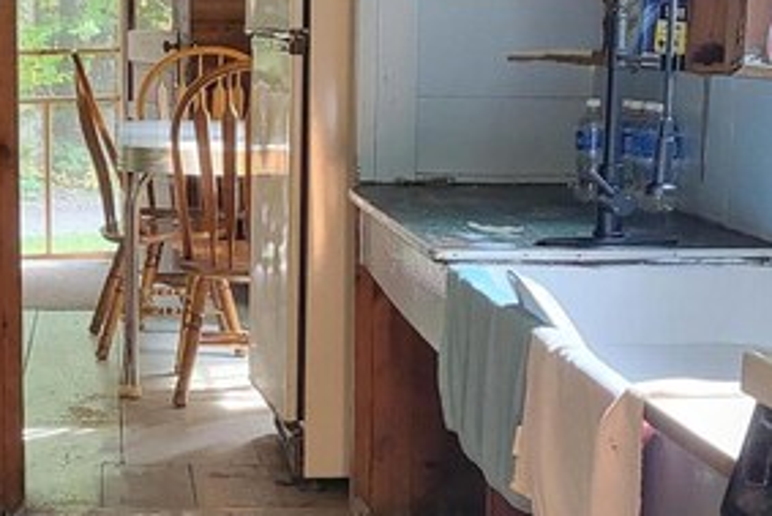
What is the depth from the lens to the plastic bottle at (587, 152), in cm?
287.7
